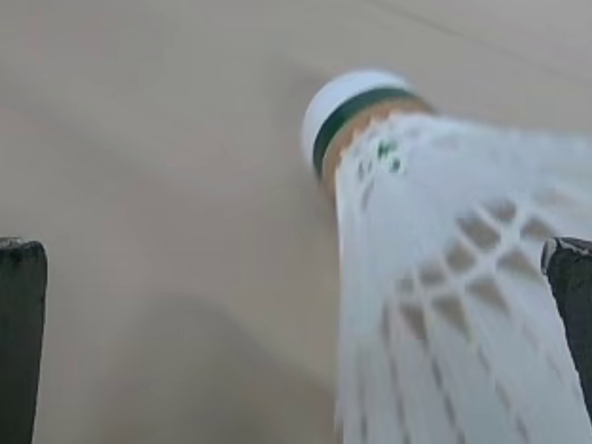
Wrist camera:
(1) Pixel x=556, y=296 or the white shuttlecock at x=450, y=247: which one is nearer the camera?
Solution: pixel x=556, y=296
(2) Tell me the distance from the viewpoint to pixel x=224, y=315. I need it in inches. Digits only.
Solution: 5.0
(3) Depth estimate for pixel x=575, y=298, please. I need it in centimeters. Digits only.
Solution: 9.9
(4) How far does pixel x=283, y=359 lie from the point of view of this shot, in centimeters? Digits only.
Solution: 12.3
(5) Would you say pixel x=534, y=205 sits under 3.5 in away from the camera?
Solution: No
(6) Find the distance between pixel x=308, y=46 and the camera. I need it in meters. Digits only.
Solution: 0.179
